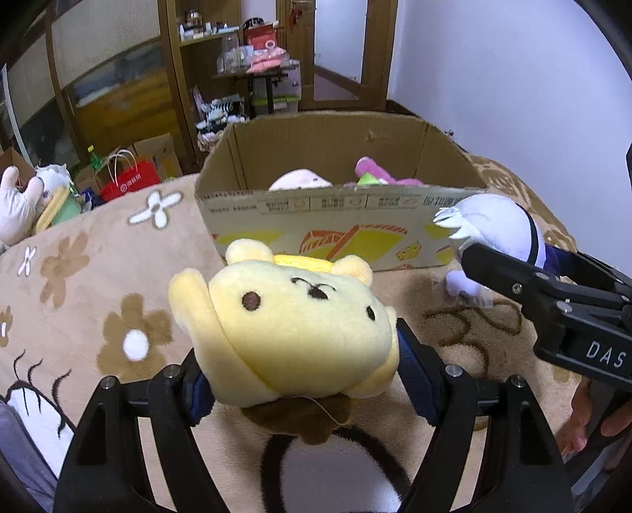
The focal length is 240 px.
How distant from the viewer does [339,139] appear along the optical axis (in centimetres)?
26.5

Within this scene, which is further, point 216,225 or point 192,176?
point 192,176

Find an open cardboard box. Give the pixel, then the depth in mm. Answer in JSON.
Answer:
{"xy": [336, 221], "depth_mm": 182}

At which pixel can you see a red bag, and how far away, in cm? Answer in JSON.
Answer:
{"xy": [126, 182], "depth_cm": 65.3}

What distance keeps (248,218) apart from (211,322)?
0.379 ft

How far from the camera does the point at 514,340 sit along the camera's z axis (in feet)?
0.594

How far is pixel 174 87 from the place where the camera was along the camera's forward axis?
80.3 cm

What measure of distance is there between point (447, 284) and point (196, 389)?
23.8 centimetres

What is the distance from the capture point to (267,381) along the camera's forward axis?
7.0cm

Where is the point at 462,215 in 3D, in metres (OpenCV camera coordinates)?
(0.081, -0.023, 0.113)

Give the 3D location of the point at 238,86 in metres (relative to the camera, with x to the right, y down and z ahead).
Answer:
(-0.430, -0.998, 1.114)

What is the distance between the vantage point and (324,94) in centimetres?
164.0

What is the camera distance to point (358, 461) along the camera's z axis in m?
0.138

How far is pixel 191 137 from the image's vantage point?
1.039m

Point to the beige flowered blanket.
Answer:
(79, 284)

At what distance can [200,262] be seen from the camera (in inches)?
9.86

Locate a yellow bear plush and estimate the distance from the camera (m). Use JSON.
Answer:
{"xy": [292, 324], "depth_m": 0.074}

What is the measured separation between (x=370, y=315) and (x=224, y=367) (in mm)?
55

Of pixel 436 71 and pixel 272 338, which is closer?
pixel 272 338

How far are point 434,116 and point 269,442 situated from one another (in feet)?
6.220

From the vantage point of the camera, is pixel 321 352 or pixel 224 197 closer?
pixel 321 352
